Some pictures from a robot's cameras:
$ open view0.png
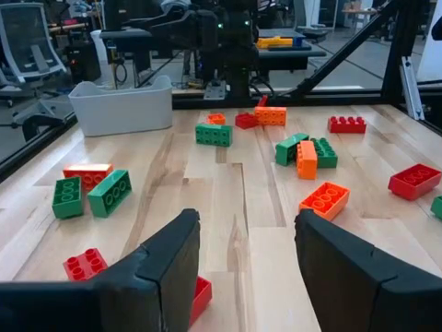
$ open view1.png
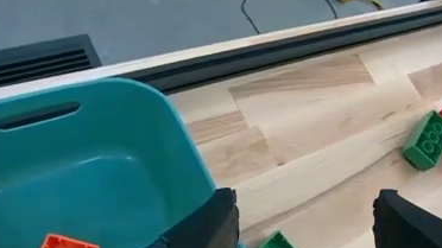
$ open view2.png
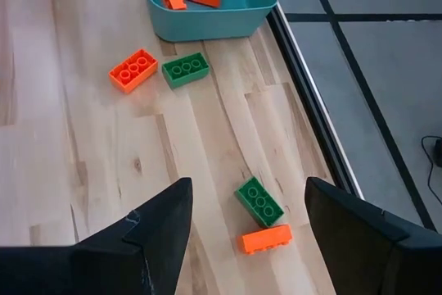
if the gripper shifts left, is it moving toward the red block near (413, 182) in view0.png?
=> No
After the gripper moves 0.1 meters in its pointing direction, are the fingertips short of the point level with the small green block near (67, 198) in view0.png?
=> Yes
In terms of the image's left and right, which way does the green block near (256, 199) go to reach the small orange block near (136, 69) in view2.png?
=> left
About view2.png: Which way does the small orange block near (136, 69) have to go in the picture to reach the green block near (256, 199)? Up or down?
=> down
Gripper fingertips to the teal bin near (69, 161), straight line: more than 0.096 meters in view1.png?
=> Yes
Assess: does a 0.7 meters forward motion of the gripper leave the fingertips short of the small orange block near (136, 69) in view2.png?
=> No
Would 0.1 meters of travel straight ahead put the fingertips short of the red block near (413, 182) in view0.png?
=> Yes
